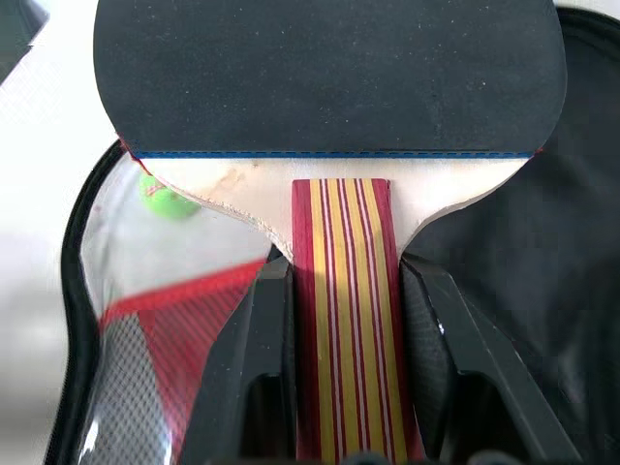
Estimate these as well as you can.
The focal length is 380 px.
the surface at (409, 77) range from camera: 10.9 cm
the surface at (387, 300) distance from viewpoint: 8.1 cm
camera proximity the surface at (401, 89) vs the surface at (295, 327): the surface at (295, 327)
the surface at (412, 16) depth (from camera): 11.0 cm
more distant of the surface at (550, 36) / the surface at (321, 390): the surface at (550, 36)
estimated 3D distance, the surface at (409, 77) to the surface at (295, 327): 7.7 cm
